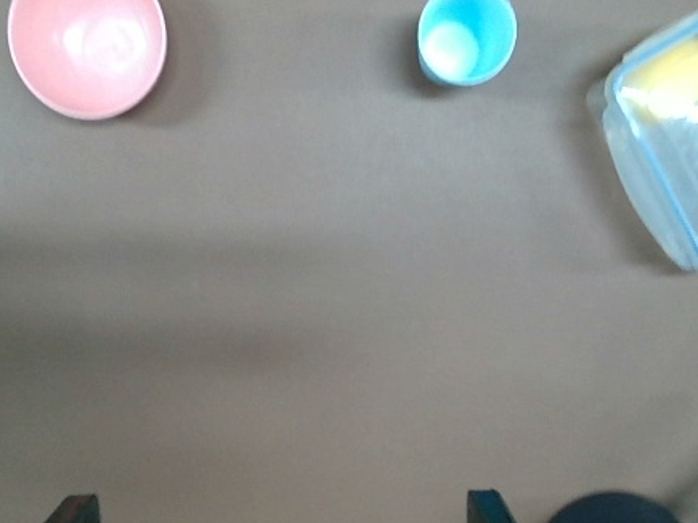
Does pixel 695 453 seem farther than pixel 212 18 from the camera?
Yes

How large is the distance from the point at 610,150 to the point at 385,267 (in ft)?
0.725

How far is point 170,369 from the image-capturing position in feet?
2.001

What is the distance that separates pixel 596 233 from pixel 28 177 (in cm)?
54.4

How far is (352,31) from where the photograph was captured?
0.567 metres

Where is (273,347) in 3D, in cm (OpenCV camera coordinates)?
(-7.4, 8.4, 60.7)

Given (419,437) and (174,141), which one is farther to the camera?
(419,437)

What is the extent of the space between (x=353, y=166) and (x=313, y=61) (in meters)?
0.102

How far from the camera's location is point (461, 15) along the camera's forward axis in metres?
0.547

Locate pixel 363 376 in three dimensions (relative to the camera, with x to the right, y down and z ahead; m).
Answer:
(0.014, 0.113, 0.612)

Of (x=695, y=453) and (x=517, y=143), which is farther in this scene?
(x=695, y=453)

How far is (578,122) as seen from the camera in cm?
58.1

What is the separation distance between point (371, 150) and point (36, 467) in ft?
1.542

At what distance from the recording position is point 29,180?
1.914 ft

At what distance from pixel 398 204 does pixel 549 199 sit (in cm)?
14.2

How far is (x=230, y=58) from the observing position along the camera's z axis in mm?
570

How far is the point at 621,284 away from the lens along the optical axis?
1.974ft

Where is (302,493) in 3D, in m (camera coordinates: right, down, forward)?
(-0.048, 0.238, 0.629)

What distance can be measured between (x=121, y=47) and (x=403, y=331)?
14.67 inches

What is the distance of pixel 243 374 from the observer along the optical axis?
611mm

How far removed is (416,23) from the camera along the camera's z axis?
1.862 feet
